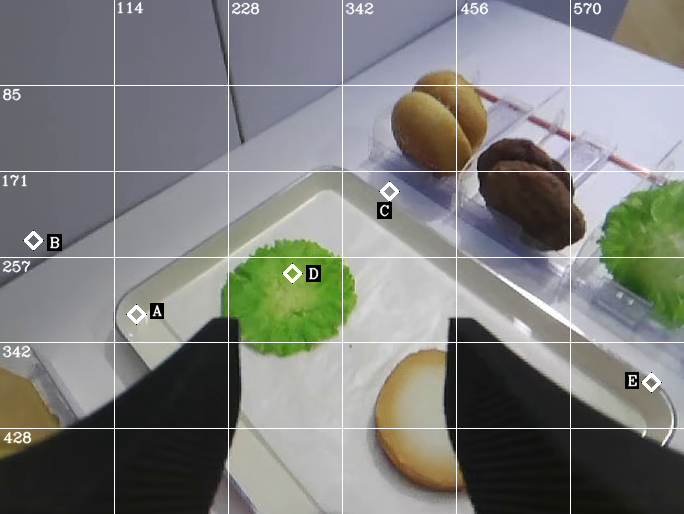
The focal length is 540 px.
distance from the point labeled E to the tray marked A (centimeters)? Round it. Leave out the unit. 40
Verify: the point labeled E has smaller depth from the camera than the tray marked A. Yep
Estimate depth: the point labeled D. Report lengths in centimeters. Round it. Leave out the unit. 48
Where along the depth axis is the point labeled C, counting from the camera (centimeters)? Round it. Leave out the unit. 55
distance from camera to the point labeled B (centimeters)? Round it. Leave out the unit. 49
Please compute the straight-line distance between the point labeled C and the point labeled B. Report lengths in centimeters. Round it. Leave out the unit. 34
